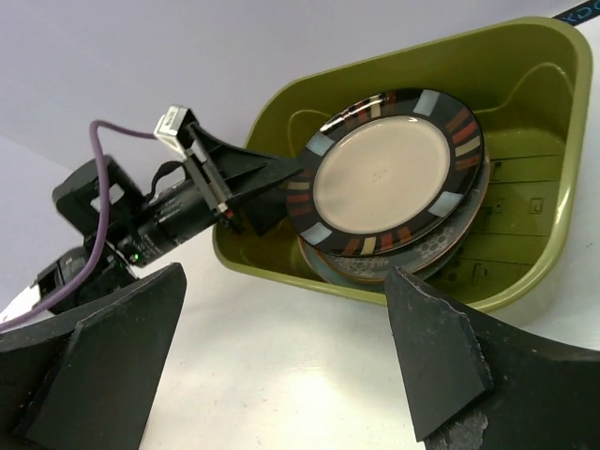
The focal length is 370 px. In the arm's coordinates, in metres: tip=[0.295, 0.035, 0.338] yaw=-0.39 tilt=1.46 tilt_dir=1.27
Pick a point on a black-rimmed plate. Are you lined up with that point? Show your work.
Black-rimmed plate: at (392, 163)
Spot straight below the gripper: (487, 378)
Gap right in the image ≈ -0.021 m
Gap up in the image ≈ 0.215 m
Image right, in the arm's axes = (cos(yaw), sin(yaw)) = (cos(-0.39), sin(-0.39)) = (0.925, -0.380)
Image up, in the arm's axes = (-sin(yaw), cos(yaw)) = (0.380, 0.925)
Move = gap right × image right + gap up × image up = -0.021 × (0.925, -0.380) + 0.215 × (0.380, 0.925) = (0.062, 0.207) m
New position = tip + move = (0.295, 0.035) + (0.062, 0.207) = (0.357, 0.242) m
Length of the move = √(0.062² + 0.207²) = 0.216 m
Lined up (within 0.02 m)? 0.216 ≥ 0.02, so no
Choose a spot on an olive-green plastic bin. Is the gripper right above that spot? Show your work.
Olive-green plastic bin: at (521, 72)
Spot straight below the gripper: (487, 378)
Gap right in the image ≈ 0.123 m
Gap up in the image ≈ 0.259 m
Image right, in the arm's axes = (cos(yaw), sin(yaw)) = (cos(-0.39), sin(-0.39)) = (0.925, -0.380)
Image up, in the arm's axes = (-sin(yaw), cos(yaw)) = (0.380, 0.925)
Move = gap right × image right + gap up × image up = 0.123 × (0.925, -0.380) + 0.259 × (0.380, 0.925) = (0.212, 0.193) m
New position = tip + move = (0.295, 0.035) + (0.212, 0.193) = (0.507, 0.228) m
Length of the move = √(0.212² + 0.193²) = 0.287 m
Lined up (within 0.02 m)? 0.287 ≥ 0.02, so no
